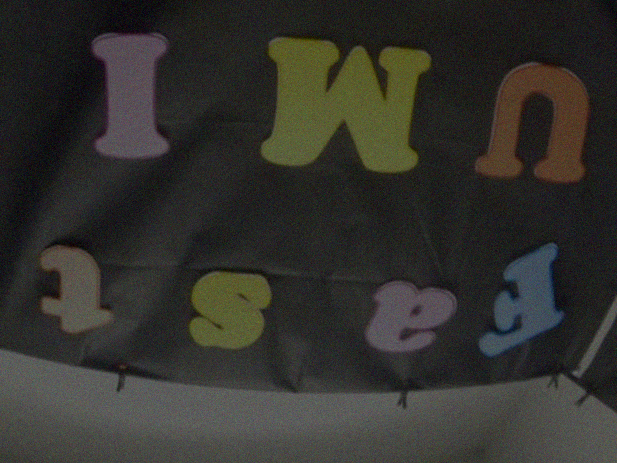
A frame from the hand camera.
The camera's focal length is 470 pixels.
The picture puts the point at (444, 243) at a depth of 124 cm.
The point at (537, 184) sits 119 cm from the camera.
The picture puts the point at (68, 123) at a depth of 91 cm.
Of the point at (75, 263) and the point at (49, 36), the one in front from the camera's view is the point at (49, 36).
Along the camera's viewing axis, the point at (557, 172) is 116 cm out.
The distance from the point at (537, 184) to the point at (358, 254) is 55 cm.
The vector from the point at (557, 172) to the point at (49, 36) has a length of 135 cm.
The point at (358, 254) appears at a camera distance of 122 cm.
